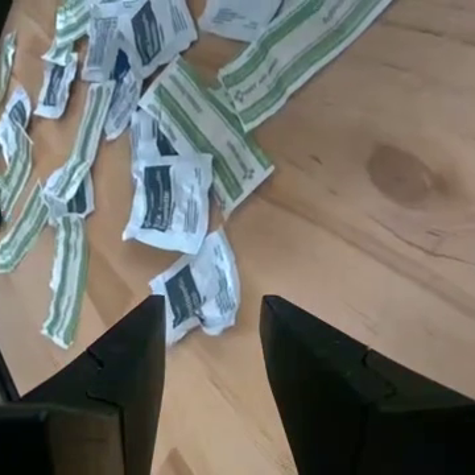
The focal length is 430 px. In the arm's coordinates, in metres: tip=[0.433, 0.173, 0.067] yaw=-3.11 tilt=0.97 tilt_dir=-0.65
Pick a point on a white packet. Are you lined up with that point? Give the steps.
White packet: pixel (198, 285)
Where the gripper would land if lowered straight down: (350, 312)
Error right in the picture ≈ -0.070 m
Error up in the picture ≈ 0.013 m
Picture right, in the arm's axes = (cos(yaw), sin(yaw)) = (cos(-3.11), sin(-3.11)) = (-1.000, -0.032)
Picture up, in the arm's axes = (-sin(yaw), cos(yaw)) = (0.032, -1.000)
Move = error right * picture right + error up * picture up = -0.070 * (-1.000, -0.032) + 0.013 * (0.032, -1.000) = (0.070, -0.011) m
Target = tip + move = (0.433, 0.173) + (0.070, -0.011) = (0.503, 0.162) m
Length of the move = sqrt(0.070^2 + (-0.011)^2) = 0.071 m
Lined up (within 0.02 m)? 0.071 >= 0.02, so no
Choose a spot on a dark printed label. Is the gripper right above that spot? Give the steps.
Dark printed label: pixel (157, 173)
Where the gripper would land if lowered straight down: (350, 312)
Error right in the picture ≈ -0.097 m
Error up in the picture ≈ 0.074 m
Picture right, in the arm's axes = (cos(yaw), sin(yaw)) = (cos(-3.11), sin(-3.11)) = (-1.000, -0.032)
Picture up, in the arm's axes = (-sin(yaw), cos(yaw)) = (0.032, -1.000)
Move = error right * picture right + error up * picture up = -0.097 * (-1.000, -0.032) + 0.074 * (0.032, -1.000) = (0.099, -0.071) m
Target = tip + move = (0.433, 0.173) + (0.099, -0.071) = (0.532, 0.102) m
Length of the move = sqrt(0.099^2 + (-0.071)^2) = 0.122 m
Lined up (within 0.02 m)? 0.122 >= 0.02, so no
